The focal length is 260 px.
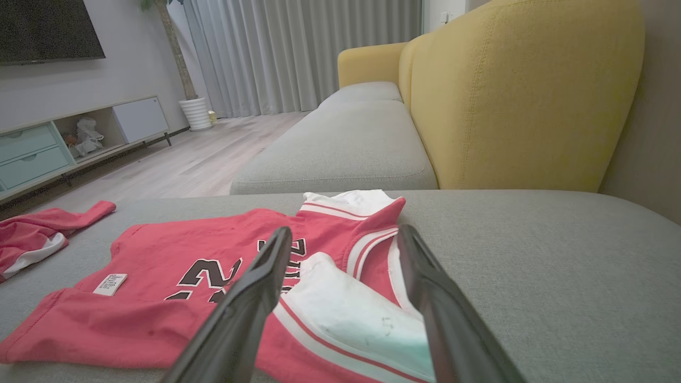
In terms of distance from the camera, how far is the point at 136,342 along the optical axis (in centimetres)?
23.4

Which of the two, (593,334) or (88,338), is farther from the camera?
(88,338)

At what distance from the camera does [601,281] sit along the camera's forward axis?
0.814ft

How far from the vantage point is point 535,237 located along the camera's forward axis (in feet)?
1.029

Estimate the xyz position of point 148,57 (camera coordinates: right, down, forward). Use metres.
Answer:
(-2.148, -1.739, 2.840)

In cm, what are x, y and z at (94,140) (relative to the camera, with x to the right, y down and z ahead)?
(-209.1, -61.6, 215.2)

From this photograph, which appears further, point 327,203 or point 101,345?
point 327,203

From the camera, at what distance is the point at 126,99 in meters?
2.596

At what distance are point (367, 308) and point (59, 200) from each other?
96.27 inches

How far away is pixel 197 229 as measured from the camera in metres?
0.380

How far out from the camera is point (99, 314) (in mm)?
250

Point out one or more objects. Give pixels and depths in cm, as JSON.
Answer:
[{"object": "white sleeve", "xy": [346, 314], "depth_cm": 19.6}]

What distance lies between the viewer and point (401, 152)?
28.13 inches

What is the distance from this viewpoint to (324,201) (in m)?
0.388

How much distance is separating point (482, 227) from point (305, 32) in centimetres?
383.0

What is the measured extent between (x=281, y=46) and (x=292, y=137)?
3.230m

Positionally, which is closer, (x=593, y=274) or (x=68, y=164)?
(x=593, y=274)

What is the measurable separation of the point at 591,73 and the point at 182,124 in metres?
3.904
